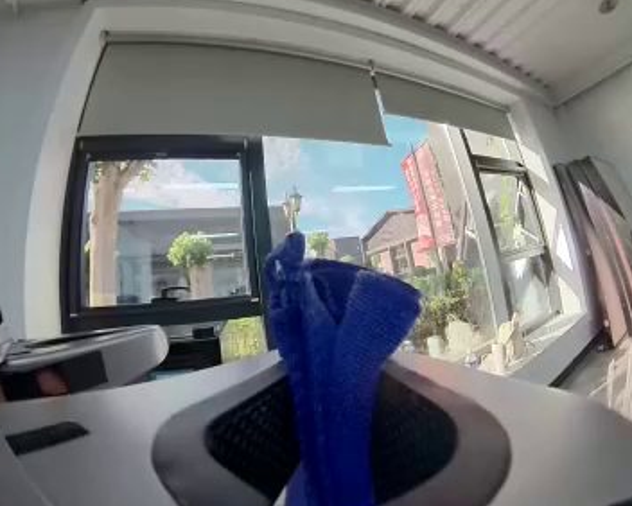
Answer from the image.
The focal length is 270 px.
In the real scene, the point at (x=203, y=167) and the point at (x=239, y=4) are separated by 1.0 m, point to point.
The point at (x=575, y=76) has a depth from the camera of 2.0 m.
The distance from the camera to the point at (x=535, y=354) is 1.5 m.
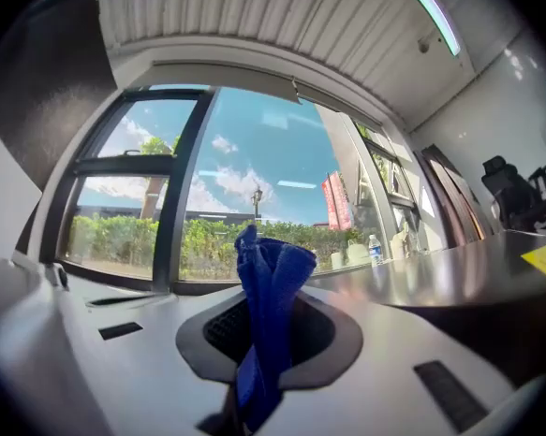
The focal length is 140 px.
In the real scene, the point at (x=228, y=268) and the point at (x=269, y=221) are separated by 0.4 m, point to point.
The point at (x=248, y=190) has a depth from the camera of 0.9 m.
The distance from the camera to the point at (x=178, y=283) is 0.5 m.
